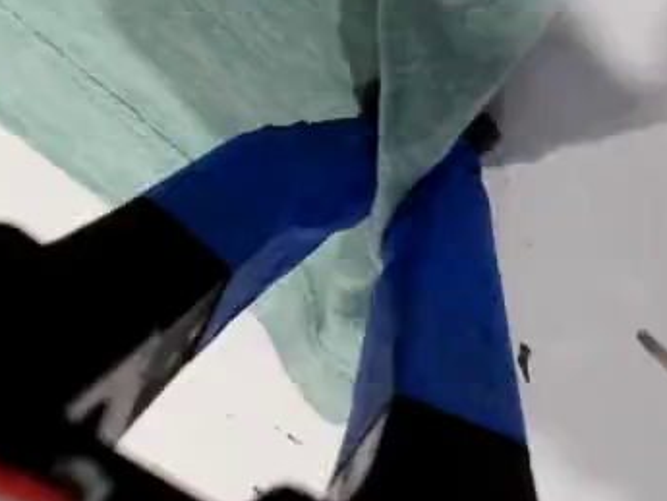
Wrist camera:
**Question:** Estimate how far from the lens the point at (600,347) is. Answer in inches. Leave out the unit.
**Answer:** 6.1

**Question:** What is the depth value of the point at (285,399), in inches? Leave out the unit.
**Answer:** 8.2

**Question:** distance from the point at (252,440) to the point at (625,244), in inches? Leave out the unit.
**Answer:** 4.5

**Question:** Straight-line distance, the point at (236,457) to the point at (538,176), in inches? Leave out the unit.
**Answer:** 5.0

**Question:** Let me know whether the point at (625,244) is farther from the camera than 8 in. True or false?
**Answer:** false

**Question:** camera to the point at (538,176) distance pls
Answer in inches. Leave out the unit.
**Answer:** 5.4

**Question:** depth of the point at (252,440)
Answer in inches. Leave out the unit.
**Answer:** 8.9

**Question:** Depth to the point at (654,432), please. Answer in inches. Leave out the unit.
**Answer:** 6.5

